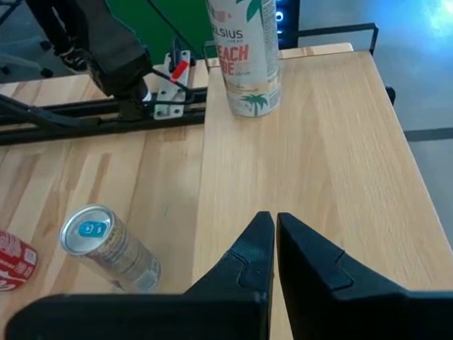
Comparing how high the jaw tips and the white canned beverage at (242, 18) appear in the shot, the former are lower.
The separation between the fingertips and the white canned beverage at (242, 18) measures 0.202 metres.
